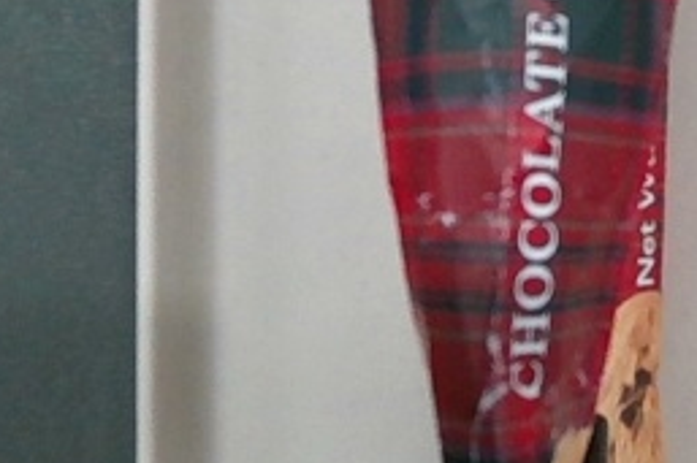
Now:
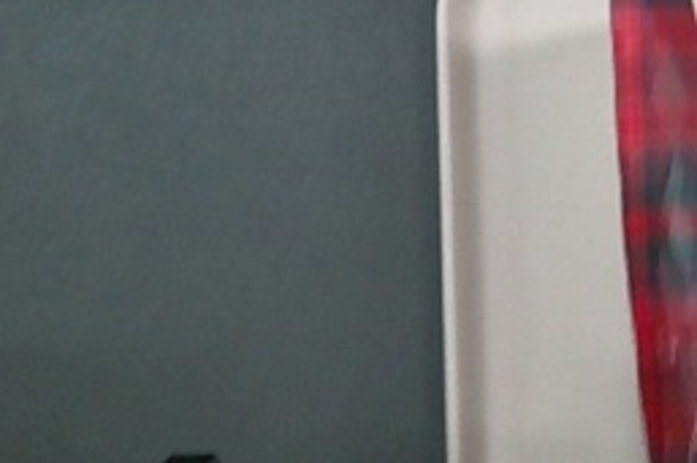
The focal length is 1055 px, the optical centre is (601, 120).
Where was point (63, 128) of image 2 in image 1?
out of view
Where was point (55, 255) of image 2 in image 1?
out of view
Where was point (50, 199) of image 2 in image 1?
out of view
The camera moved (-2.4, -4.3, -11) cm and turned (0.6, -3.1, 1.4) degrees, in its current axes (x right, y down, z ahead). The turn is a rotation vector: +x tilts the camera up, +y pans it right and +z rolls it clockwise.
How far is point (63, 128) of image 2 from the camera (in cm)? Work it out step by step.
In image 1: out of view, so can't triangulate
Depth: about 31.1 cm
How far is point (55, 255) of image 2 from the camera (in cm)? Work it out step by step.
In image 1: out of view, so can't triangulate
Depth: about 30.9 cm
